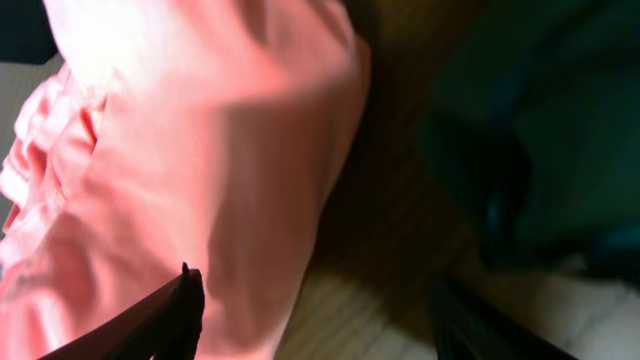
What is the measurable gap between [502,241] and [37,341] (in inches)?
5.37

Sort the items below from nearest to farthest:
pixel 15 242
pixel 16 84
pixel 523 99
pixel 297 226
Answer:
pixel 523 99, pixel 297 226, pixel 15 242, pixel 16 84

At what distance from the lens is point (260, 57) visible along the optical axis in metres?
0.090

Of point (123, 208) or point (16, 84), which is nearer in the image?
point (123, 208)

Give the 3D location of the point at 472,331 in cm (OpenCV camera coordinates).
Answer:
(3.4, 3.3, 7.0)

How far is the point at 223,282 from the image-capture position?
0.102 metres

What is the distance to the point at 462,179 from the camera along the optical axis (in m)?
0.092

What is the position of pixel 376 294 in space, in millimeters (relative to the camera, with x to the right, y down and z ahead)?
(19, 38, 106)

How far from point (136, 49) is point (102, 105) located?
2.8 centimetres

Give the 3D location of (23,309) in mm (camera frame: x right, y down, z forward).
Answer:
(-87, 39, 95)

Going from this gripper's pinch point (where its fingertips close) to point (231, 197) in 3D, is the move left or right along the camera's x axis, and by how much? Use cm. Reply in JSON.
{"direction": "left", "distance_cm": 2.6}

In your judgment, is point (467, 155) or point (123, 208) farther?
point (123, 208)

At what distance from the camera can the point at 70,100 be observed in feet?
0.455

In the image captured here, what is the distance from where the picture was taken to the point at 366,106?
4.17 inches

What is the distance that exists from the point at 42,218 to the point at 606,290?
18.0cm

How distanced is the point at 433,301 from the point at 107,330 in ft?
0.264

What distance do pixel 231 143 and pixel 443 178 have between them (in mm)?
63

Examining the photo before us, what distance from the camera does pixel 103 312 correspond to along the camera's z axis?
0.322 feet

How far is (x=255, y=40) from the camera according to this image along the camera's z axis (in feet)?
0.295

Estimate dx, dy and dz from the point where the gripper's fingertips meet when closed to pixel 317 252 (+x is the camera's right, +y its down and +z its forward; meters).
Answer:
(0.000, -0.008, 0.022)

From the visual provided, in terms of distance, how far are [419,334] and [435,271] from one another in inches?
0.83

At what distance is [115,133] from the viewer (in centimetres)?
11.1

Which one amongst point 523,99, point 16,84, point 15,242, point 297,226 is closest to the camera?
point 523,99

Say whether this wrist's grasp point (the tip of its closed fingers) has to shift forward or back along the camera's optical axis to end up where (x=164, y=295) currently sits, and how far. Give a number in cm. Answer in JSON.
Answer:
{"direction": "back", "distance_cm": 1.9}

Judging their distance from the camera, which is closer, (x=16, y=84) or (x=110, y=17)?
(x=110, y=17)

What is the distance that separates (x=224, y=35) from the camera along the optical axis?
91 millimetres

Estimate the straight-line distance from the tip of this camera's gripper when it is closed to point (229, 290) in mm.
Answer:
29
